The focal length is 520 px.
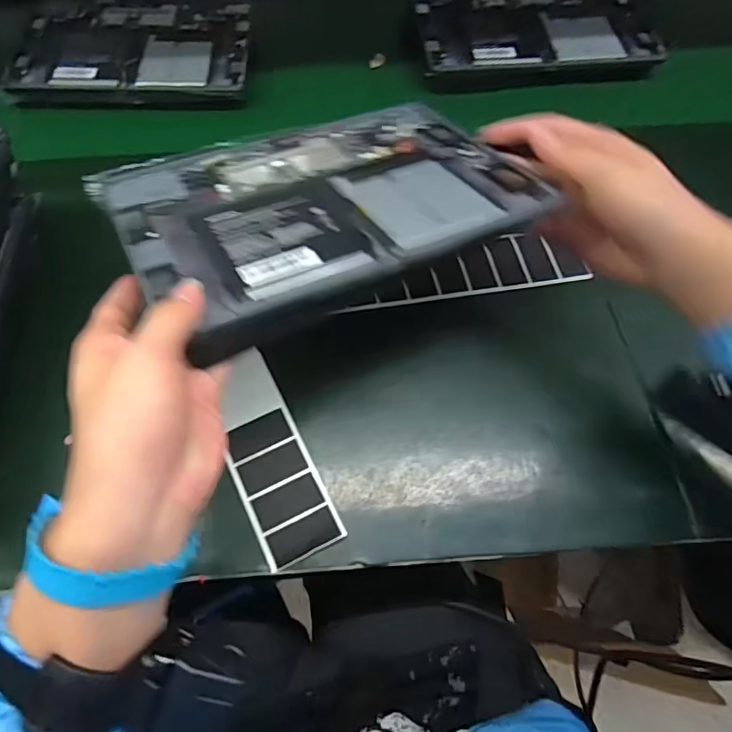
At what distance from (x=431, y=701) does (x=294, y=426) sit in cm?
24.9

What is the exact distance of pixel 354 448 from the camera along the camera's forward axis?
15.73 inches

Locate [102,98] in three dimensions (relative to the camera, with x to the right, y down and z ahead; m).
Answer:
(-0.280, -0.284, 0.505)

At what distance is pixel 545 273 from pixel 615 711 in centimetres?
108.3

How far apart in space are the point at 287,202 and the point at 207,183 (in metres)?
0.060

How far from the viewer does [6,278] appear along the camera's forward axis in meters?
0.393

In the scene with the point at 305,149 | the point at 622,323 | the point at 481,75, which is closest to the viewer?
the point at 305,149

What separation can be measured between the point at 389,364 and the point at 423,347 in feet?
0.106

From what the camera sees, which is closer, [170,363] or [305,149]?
[170,363]

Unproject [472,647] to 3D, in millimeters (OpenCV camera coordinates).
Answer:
(88, 242, 482)

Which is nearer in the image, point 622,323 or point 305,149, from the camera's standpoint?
point 305,149

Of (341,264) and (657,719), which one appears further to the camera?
(657,719)

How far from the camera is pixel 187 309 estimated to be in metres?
0.239

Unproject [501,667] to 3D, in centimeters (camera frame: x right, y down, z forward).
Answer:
(10.9, 25.2, 47.2)

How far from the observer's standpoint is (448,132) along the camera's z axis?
0.387 m

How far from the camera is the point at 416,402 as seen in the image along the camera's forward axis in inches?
16.52

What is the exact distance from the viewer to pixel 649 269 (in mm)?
347

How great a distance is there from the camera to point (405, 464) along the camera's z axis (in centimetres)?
39.6

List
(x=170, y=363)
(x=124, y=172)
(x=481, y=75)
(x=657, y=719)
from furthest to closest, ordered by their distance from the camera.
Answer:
(x=657, y=719), (x=481, y=75), (x=124, y=172), (x=170, y=363)

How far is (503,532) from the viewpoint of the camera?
1.277 feet

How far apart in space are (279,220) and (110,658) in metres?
0.239

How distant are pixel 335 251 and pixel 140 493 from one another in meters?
0.162

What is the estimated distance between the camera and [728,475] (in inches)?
15.71
